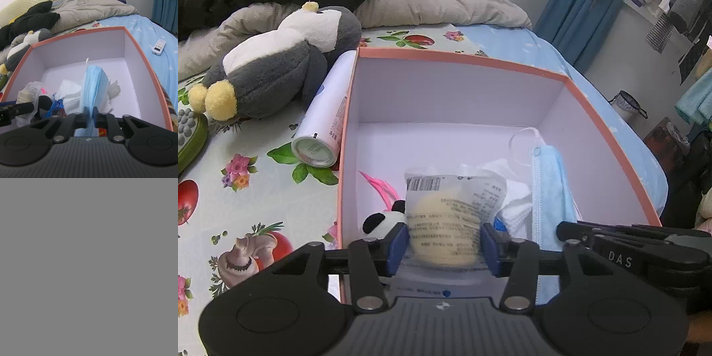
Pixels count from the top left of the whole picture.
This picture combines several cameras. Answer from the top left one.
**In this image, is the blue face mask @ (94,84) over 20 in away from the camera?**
No.

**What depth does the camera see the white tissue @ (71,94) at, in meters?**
0.20 m from the camera.

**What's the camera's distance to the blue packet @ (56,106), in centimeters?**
About 20 cm.

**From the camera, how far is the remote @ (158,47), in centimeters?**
Close to 32 cm.

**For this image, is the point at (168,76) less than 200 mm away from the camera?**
No.

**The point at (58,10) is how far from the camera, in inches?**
25 in or so.

